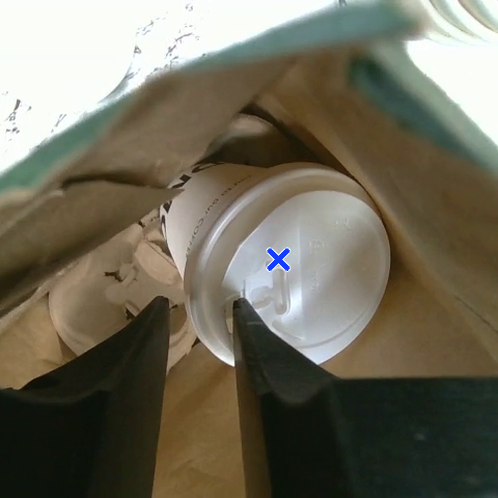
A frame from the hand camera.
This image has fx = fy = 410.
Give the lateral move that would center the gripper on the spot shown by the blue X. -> 0.028 meters to the right
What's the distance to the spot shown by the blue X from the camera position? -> 0.150 meters
